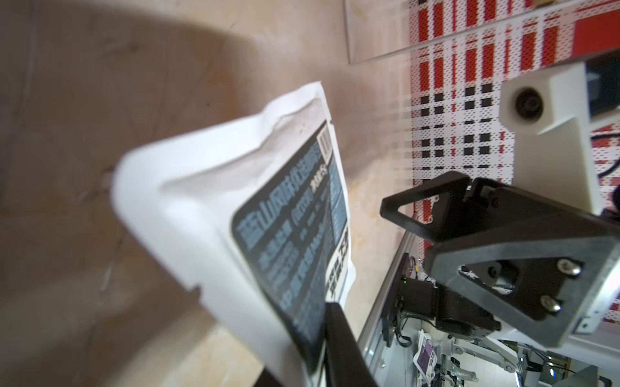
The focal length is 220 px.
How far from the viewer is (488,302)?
4.96 inches

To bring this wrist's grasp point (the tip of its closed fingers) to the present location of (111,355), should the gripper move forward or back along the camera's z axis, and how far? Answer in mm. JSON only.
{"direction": "back", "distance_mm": 17}

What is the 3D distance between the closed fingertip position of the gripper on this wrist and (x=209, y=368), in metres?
0.064

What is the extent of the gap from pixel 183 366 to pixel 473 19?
2.441 ft

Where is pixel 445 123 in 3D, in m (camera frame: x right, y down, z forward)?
(0.357, -0.172, 0.588)

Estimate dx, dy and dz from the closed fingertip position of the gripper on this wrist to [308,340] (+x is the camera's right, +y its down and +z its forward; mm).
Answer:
(-2, -1, -19)

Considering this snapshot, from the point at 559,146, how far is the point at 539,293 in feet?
0.286

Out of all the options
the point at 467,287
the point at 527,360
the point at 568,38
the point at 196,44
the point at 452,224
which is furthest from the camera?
the point at 527,360

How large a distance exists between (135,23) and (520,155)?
241mm

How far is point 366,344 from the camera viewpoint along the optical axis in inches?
11.94

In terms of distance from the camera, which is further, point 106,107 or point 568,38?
point 568,38

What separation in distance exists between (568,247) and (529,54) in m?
0.587

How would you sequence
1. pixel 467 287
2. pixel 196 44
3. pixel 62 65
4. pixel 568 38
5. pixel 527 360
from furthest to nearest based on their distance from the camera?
pixel 527 360
pixel 568 38
pixel 467 287
pixel 196 44
pixel 62 65

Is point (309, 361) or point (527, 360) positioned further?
point (527, 360)

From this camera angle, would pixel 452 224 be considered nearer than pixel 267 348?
No

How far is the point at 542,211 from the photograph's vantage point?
0.466 ft

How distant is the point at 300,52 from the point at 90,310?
0.561ft

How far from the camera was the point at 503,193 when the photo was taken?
17.2cm

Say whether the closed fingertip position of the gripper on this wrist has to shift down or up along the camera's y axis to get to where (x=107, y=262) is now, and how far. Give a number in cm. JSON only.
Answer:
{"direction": "up", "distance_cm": 2.7}

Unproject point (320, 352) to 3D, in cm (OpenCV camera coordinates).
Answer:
(0.3, 5.5, 8.0)

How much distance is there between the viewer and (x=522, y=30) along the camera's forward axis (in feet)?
1.538

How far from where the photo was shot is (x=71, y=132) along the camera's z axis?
67 mm

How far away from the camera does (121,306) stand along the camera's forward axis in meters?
0.080

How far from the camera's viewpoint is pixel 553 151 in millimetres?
142

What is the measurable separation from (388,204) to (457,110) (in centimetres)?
52.7

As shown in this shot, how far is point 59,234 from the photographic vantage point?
2.60 inches

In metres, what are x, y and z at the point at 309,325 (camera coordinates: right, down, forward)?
(-0.001, 0.046, 0.079)
